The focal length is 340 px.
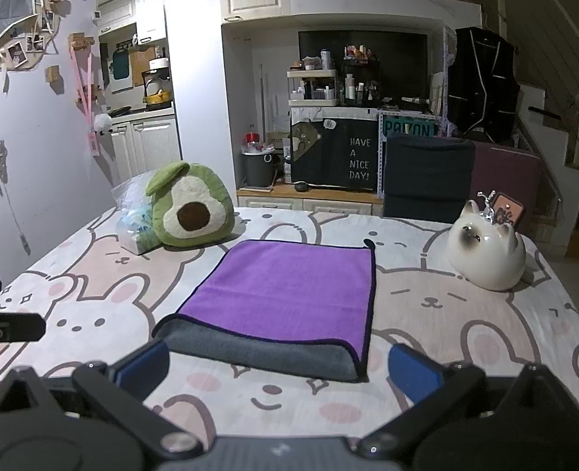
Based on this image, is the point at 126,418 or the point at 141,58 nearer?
the point at 126,418

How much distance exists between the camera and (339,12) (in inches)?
70.16

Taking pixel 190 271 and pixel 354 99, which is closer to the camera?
pixel 190 271

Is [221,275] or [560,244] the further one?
[560,244]

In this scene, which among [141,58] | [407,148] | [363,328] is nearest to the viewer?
[363,328]

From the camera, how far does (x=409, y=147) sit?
4.229ft

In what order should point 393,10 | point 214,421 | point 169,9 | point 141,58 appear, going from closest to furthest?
1. point 214,421
2. point 393,10
3. point 169,9
4. point 141,58

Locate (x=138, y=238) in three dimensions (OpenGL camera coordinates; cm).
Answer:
(-32.7, -0.1, -68.7)

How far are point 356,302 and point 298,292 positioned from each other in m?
0.10

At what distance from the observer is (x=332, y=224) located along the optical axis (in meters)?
0.80

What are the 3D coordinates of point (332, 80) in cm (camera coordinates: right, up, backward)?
(30.0, 107.9, -218.1)

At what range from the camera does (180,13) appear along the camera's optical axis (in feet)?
6.52

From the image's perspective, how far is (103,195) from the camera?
131.9 centimetres

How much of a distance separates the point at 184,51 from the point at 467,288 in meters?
2.39

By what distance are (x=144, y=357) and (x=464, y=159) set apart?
1444mm

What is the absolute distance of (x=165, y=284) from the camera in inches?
23.60

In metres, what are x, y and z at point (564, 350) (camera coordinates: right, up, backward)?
(0.437, -0.167, -0.381)

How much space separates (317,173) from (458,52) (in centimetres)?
132.0

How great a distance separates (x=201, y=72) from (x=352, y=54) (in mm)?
1048

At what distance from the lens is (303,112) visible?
2.28m

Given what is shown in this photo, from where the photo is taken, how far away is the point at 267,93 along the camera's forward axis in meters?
2.61

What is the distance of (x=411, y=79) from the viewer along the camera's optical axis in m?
2.25

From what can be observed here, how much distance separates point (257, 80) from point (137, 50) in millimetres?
1254
